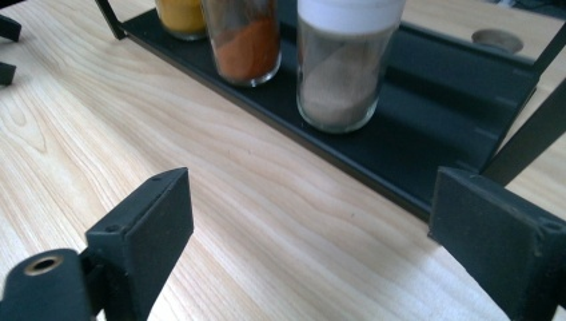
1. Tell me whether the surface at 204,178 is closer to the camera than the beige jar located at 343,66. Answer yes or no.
no
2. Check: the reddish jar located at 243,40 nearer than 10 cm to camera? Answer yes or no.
no
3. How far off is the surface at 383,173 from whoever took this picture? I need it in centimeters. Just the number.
19.5
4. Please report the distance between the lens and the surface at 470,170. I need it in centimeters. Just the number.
19.3
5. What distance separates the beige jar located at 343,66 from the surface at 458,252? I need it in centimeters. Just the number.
11.9
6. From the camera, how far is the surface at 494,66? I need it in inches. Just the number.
10.3
